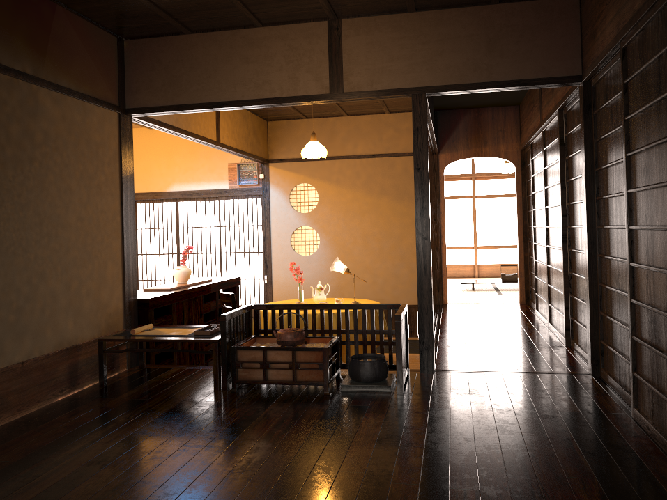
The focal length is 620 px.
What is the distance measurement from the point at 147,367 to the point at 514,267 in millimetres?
8848

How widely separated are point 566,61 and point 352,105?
383 cm

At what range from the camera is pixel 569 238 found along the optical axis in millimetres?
5224

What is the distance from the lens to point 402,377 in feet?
12.8

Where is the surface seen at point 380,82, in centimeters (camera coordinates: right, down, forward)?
(34, -122, 445)

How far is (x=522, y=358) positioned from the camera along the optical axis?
4836mm

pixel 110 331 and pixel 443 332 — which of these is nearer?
pixel 110 331

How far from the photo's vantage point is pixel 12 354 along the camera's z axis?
359cm

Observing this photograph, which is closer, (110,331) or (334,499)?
(334,499)

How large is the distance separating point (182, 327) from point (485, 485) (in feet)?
9.10

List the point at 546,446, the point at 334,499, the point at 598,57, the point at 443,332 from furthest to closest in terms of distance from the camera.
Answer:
1. the point at 443,332
2. the point at 598,57
3. the point at 546,446
4. the point at 334,499

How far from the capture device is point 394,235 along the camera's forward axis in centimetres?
836

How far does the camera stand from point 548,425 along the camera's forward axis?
3239 mm

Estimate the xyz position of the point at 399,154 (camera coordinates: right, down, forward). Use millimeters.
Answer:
(893, -1293, 8298)

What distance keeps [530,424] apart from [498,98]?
5.15 metres

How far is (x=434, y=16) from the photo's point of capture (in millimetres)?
4362

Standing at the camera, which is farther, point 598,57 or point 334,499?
point 598,57

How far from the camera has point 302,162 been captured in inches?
337

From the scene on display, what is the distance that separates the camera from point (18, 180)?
3.65 m

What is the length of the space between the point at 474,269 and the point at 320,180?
16.3 ft

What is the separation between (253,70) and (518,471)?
3.33 meters

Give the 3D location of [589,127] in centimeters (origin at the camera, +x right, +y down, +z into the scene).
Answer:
(174, -84, 419)

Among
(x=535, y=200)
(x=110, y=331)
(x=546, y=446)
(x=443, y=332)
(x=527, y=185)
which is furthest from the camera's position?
(x=527, y=185)
